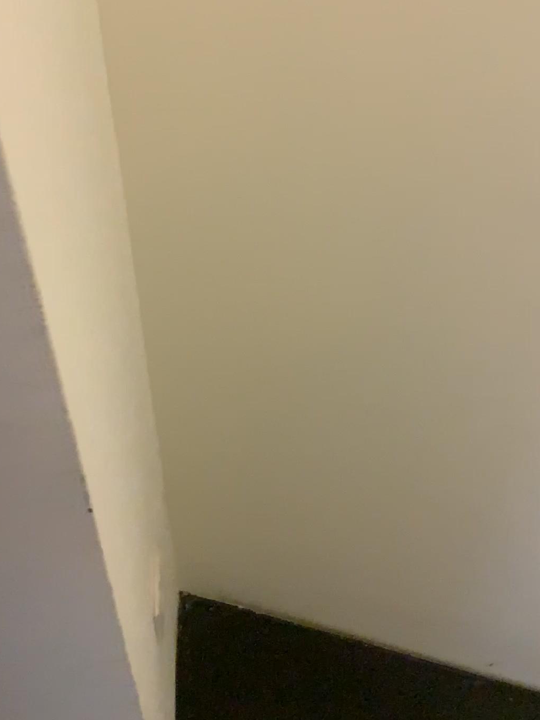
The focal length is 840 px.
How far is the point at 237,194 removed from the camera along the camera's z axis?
0.86 metres

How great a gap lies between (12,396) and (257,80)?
38cm

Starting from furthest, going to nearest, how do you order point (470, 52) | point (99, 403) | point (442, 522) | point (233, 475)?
1. point (233, 475)
2. point (442, 522)
3. point (99, 403)
4. point (470, 52)

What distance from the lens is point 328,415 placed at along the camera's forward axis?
42.3 inches

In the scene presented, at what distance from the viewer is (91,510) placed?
2.10ft

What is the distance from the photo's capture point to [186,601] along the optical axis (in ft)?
5.06

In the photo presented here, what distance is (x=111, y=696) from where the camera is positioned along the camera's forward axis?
89cm

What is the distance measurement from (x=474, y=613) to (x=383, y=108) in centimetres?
87

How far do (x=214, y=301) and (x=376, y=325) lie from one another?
0.63 feet

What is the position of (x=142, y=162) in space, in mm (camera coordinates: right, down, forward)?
(-132, -204, 868)

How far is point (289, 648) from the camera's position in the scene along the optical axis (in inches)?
58.2

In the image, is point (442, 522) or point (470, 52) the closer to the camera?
point (470, 52)

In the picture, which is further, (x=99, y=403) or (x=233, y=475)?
(x=233, y=475)

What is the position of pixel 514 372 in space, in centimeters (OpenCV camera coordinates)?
(27, 1, 92)

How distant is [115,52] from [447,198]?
0.34 metres

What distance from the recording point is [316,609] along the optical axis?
146 centimetres

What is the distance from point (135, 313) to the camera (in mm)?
1011

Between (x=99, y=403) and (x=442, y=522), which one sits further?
(x=442, y=522)

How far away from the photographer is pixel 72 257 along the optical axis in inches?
23.6

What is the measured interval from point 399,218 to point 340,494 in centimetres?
50

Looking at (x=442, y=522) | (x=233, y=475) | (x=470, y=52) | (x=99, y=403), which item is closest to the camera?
(x=470, y=52)

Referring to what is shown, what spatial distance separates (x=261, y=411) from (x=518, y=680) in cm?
69

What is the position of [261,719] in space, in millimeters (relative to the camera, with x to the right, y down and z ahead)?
(-12, 575, 1401)
